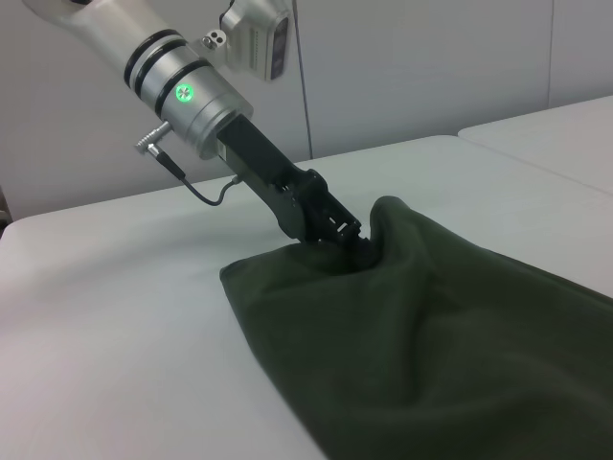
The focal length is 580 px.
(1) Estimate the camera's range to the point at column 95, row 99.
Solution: About 70.2cm
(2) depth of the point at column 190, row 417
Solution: About 34.4cm
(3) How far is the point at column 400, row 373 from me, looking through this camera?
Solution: About 34.5cm
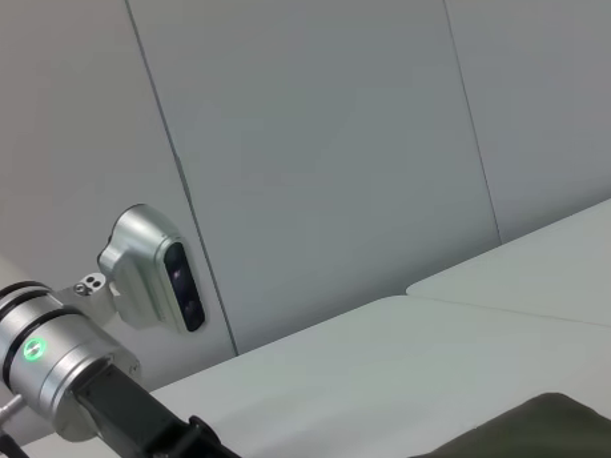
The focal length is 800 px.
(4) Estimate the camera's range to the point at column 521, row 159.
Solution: About 105.4cm
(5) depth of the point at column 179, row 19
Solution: About 86.5cm
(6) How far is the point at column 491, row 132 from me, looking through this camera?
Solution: About 103.3cm
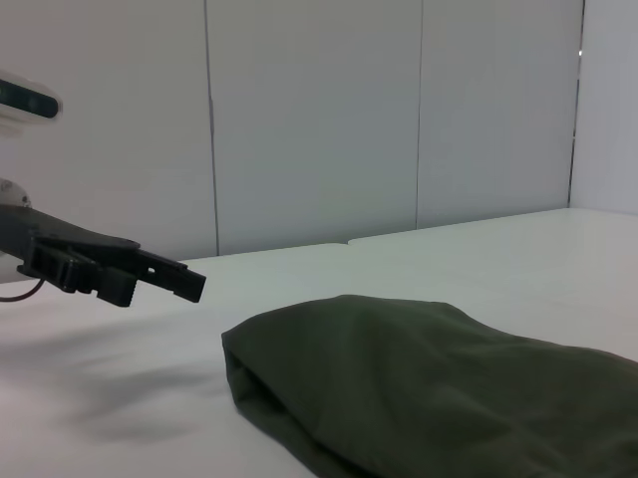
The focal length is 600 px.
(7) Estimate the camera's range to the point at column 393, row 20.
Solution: About 99.6cm
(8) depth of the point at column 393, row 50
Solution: About 100.8cm
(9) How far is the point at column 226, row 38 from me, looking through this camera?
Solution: About 86.8cm
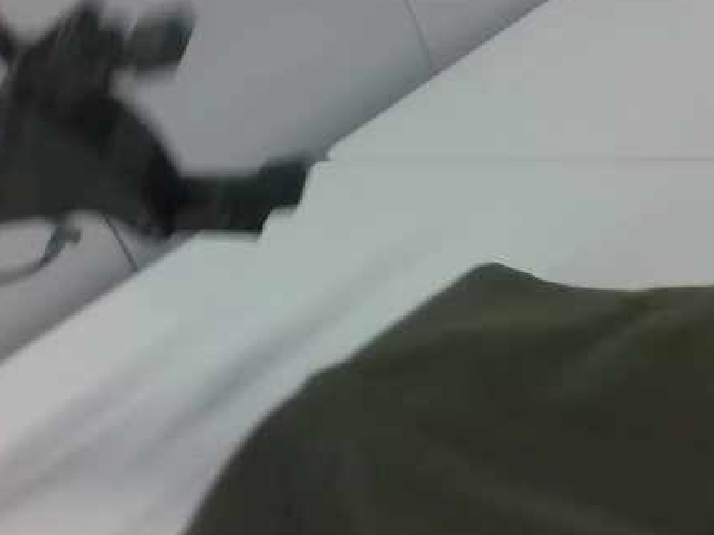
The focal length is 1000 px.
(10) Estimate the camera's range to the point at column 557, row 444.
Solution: About 40.8cm
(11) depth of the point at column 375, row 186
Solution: About 80.1cm
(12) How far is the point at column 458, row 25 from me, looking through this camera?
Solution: About 106.2cm
